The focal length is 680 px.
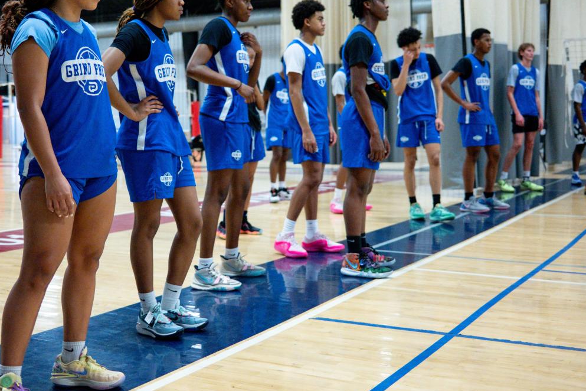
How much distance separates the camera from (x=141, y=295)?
311 centimetres

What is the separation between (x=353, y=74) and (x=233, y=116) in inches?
30.9

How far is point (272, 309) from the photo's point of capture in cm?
353

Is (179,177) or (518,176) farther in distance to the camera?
(518,176)

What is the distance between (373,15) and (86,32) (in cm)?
240

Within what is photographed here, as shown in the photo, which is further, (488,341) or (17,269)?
(17,269)

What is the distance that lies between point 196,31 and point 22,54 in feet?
75.8

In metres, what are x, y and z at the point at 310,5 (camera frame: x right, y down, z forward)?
(0.12, -1.31, 4.66)

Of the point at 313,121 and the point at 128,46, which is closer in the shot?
the point at 128,46

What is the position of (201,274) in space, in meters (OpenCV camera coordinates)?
(-0.53, 0.46, 3.96)

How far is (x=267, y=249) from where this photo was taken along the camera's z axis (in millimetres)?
5314

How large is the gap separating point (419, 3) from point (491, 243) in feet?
53.6

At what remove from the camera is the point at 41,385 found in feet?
8.11

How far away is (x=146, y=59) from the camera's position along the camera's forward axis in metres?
2.92

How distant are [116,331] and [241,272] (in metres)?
1.24

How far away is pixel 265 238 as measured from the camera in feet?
19.0

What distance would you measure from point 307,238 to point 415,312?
188 centimetres

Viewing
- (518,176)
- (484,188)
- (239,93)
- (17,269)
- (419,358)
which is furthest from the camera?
(518,176)

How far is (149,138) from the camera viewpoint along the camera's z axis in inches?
116

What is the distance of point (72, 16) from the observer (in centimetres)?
225

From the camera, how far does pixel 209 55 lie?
360 cm

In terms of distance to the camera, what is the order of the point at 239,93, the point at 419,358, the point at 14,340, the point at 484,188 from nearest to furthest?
the point at 14,340, the point at 419,358, the point at 239,93, the point at 484,188

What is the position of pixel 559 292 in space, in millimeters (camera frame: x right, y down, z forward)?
(1500, 545, 3837)
